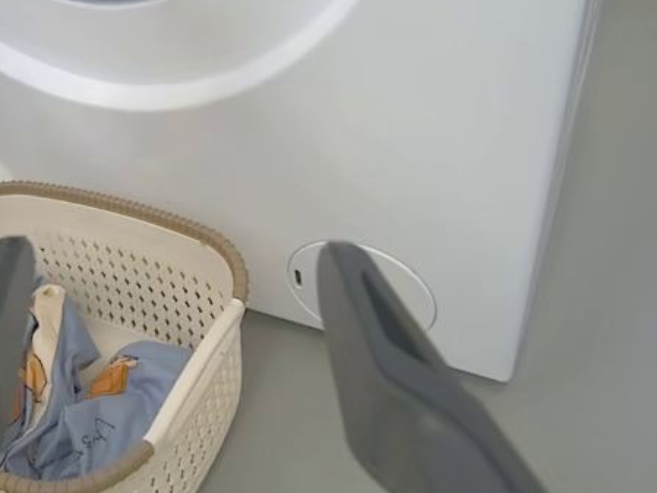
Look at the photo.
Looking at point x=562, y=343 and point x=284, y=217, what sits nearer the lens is point x=284, y=217.
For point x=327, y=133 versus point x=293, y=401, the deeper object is point x=293, y=401.
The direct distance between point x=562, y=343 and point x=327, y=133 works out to 27.3 cm.
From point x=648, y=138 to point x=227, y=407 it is 51.8 cm.
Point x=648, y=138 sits 78.9 cm from the camera.
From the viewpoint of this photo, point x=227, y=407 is 49.9 cm away.
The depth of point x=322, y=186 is 48.2 cm.
